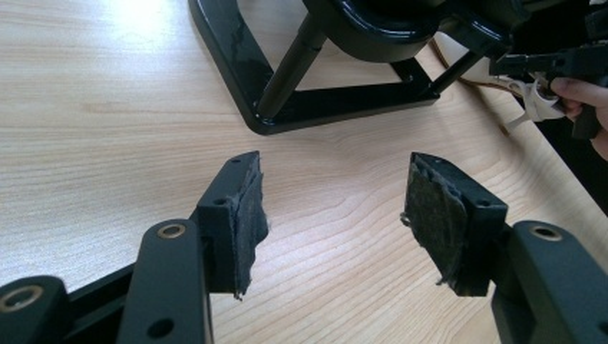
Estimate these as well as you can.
Input: Checking: how far is the spot at (390, 298) from my camera right now in cm?
Output: Somewhere near 20.8 centimetres.
Input: If I'm looking through this camera, how far away is the spot at (149, 258) in cm?
Output: 6.1 centimetres from the camera.
Input: Distance from the spot at (390, 298) to the spot at (149, 258) in cm?
Output: Around 18.5 centimetres, point to point.
Input: The spot at (191, 146) or the spot at (128, 321): which one is farther away from the camera?
Output: It's the spot at (191, 146).
Input: Checking: how far is the spot at (400, 230) from my camera right now in cm?
Output: I'd estimate 24.6 centimetres.
Input: how far is it the spot at (400, 230) to the spot at (175, 69)
Answer in cm.
Output: approx 20.6 centimetres
Input: What's the z-distance of the spot at (346, 270) from the camera in cm?
Output: 20.2 centimetres.
Input: What distance is the spot at (175, 69) from the camera at in cm?
Output: 21.5 centimetres from the camera.
